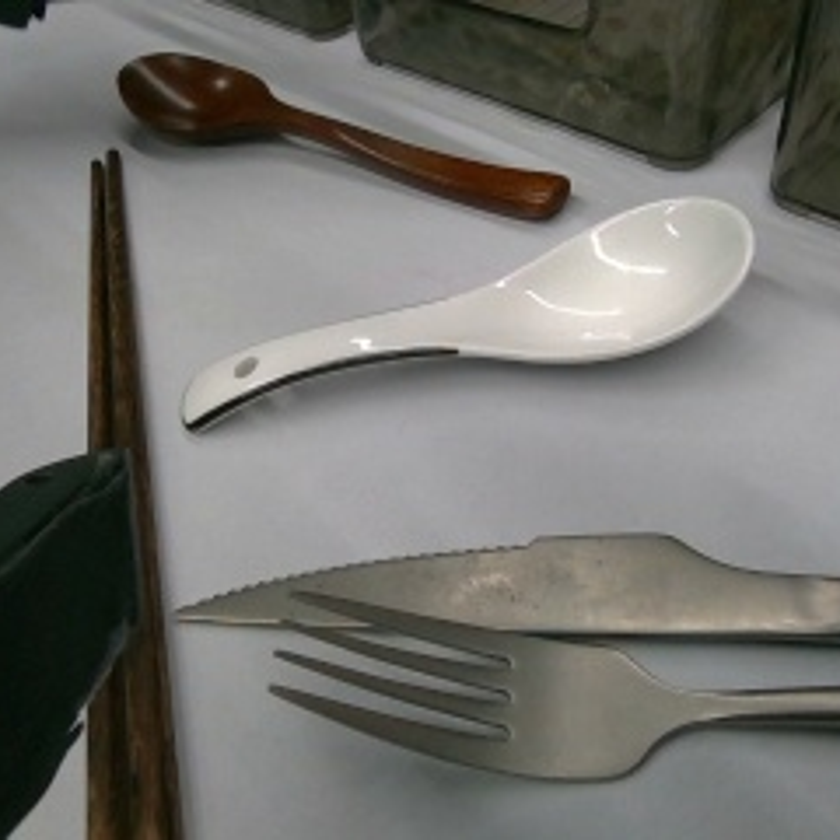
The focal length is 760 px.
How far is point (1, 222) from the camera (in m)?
0.262
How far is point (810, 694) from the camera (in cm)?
11.9
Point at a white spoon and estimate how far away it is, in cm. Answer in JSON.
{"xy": [635, 281], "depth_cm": 17.2}
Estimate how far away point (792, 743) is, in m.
0.116
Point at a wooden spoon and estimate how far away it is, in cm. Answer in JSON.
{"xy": [190, 96], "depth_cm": 26.1}
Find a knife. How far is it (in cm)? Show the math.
Position in the image: (614, 586)
Edges: (516, 629), (518, 548)
Apparent size = sqrt((518 - 516)**2 + (629 - 548)**2) = 81 px
Physical size ~ 1.6 cm
Depth = focal length * physical size / apparent size = 760 * 1.6 / 81 = 15.0 cm
